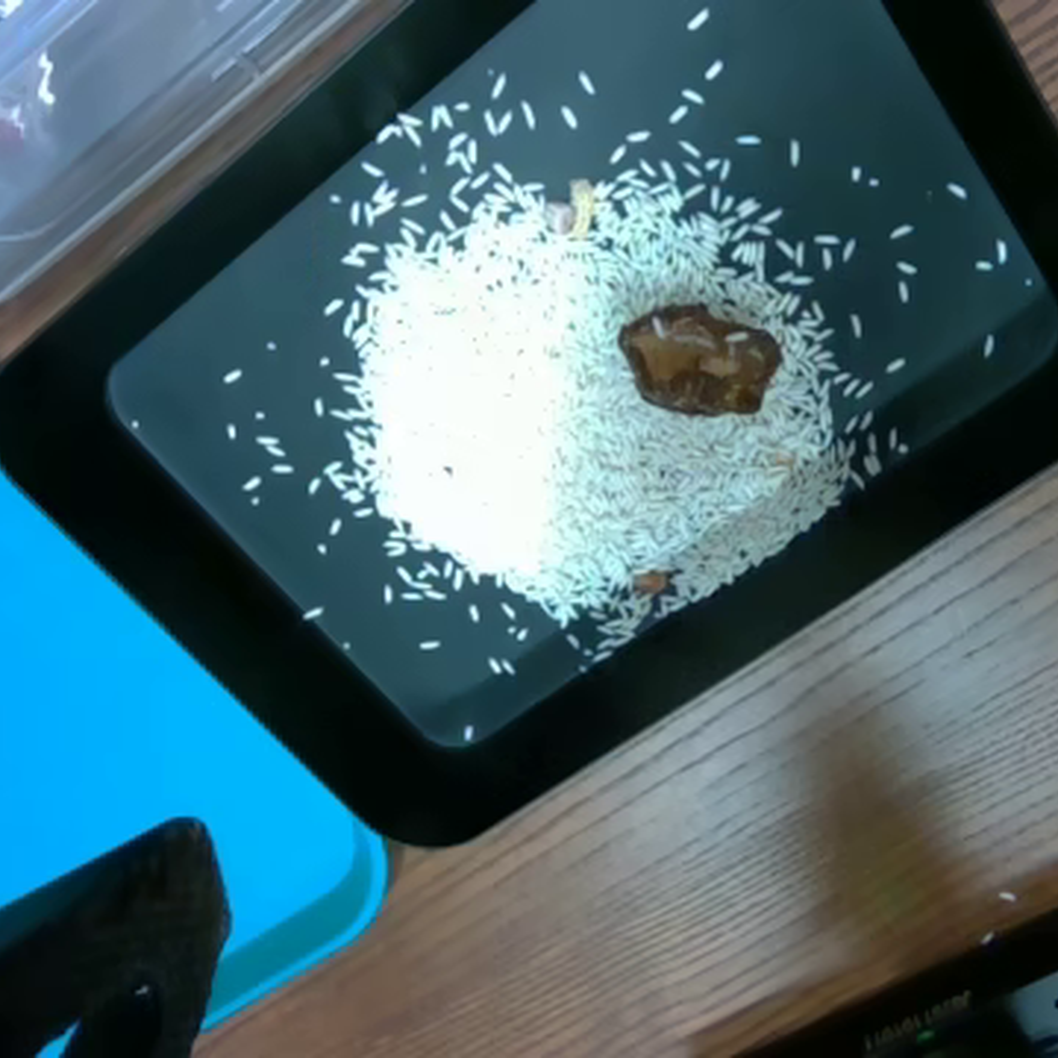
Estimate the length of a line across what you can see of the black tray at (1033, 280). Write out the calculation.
Physical size ≈ 27.7 cm
Opposite edges: (152, 613), (1012, 49)
Apparent size = √((1012 - 152)² + (613 - 49)²) = 1028 px
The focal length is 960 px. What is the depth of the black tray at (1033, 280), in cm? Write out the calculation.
Distance from the camera = focal length × physical size / apparent size = 960 × 27.7 / 1028 = 25.9 cm
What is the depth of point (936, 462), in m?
0.293
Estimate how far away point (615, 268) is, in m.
0.274
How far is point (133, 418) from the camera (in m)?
0.289
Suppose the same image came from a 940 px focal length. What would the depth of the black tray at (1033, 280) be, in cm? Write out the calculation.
Distance from the camera = focal length × physical size / apparent size = 940 × 27.7 / 1028 = 25.3 cm
